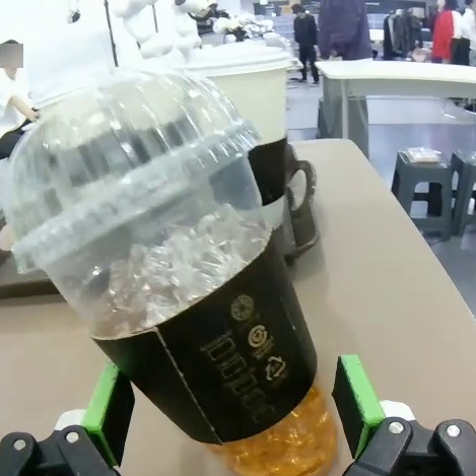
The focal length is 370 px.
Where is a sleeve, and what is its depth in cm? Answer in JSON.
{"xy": [242, 377], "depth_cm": 11.3}
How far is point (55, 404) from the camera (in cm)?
20.9
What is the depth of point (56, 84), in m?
1.802
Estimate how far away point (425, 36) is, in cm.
520.6
